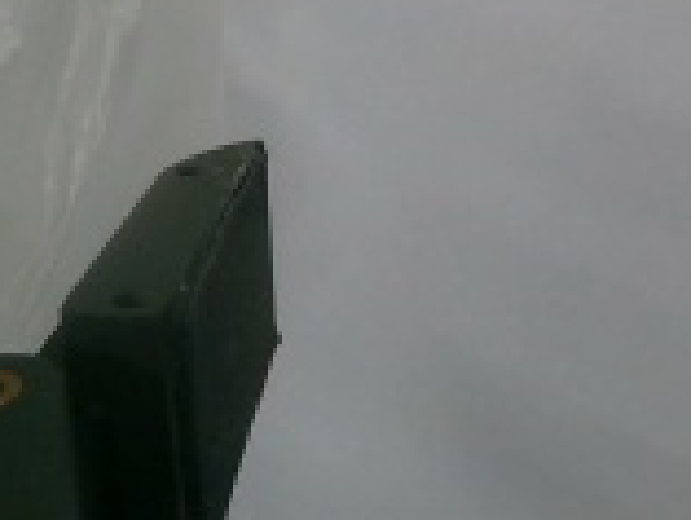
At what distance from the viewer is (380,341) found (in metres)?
0.167

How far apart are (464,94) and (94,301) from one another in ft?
0.409

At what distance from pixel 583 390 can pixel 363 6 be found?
0.093m

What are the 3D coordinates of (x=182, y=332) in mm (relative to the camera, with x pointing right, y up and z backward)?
(-12, -5, -73)

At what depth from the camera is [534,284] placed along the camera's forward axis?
167mm

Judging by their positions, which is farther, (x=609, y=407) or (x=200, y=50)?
(x=200, y=50)

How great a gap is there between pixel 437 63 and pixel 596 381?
0.071 metres

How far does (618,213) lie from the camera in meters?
0.169

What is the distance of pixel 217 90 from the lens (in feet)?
0.639

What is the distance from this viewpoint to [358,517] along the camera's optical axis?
0.510ft

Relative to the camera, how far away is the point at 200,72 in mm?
195

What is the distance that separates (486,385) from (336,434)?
1.02 inches

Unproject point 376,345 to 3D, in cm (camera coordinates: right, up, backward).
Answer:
(0.6, -1.5, -16.7)

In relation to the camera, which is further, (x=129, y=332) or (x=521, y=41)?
(x=521, y=41)

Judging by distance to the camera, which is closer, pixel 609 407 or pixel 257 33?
pixel 609 407

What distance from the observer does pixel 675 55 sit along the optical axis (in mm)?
181

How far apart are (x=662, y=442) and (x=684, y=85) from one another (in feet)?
0.229

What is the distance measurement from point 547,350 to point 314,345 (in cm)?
4.0

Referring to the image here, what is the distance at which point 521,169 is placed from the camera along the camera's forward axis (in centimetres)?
17.6

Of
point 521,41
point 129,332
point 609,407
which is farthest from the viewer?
point 521,41

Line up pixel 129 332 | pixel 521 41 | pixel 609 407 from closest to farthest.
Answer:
pixel 129 332 → pixel 609 407 → pixel 521 41

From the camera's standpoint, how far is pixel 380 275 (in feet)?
0.566

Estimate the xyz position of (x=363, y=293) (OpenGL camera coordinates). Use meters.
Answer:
(0.004, -0.006, -0.172)
